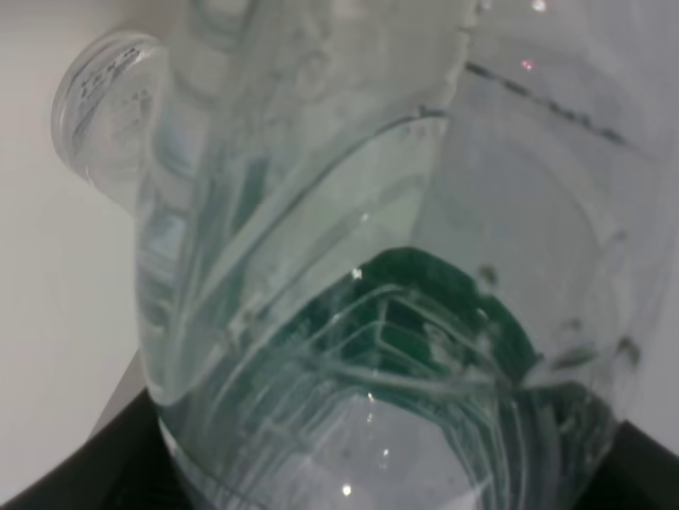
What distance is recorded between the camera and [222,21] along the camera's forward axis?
220 millimetres

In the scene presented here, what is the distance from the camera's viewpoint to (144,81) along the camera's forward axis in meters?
0.211

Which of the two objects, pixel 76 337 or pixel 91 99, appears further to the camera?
pixel 76 337

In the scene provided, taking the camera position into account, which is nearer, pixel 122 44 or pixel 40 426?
pixel 122 44

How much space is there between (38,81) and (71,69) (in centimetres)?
1.1

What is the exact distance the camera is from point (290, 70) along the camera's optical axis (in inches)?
9.11

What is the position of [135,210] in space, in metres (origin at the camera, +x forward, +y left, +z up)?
(0.242, 0.076, 0.018)

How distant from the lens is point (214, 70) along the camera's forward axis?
0.226 m

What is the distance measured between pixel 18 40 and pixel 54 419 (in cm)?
17.7

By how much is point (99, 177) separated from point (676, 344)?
329 millimetres

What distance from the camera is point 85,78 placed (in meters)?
0.194

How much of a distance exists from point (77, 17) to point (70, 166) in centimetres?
4.8

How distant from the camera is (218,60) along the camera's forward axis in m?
0.225

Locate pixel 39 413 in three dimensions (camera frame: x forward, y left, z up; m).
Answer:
(0.270, 0.124, -0.065)

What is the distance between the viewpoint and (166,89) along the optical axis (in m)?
0.219

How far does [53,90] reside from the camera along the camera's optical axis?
0.613 feet

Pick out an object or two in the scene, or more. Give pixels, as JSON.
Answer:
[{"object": "dark green label", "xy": [424, 308]}]
